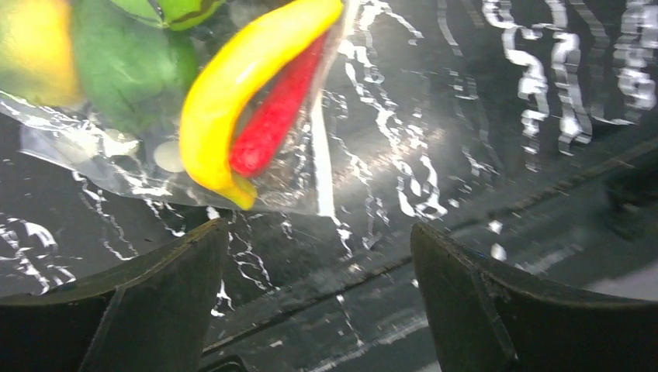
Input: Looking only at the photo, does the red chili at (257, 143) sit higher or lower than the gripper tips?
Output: higher
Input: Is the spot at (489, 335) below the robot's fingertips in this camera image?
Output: yes
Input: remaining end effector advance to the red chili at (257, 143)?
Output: 9.6 centimeters
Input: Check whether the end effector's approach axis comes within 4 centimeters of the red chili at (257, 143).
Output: no
